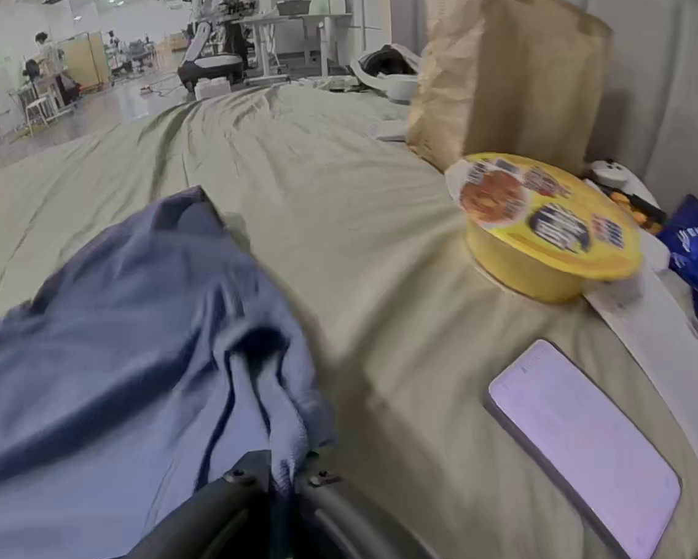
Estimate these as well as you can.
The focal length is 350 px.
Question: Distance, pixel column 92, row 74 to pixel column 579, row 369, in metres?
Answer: 7.585

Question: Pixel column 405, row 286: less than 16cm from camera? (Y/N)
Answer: N

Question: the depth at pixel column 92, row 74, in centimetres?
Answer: 459.6

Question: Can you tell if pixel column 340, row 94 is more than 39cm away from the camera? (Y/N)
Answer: Y

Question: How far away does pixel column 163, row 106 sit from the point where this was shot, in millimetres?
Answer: 3110

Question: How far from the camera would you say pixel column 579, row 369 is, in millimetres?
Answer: 214

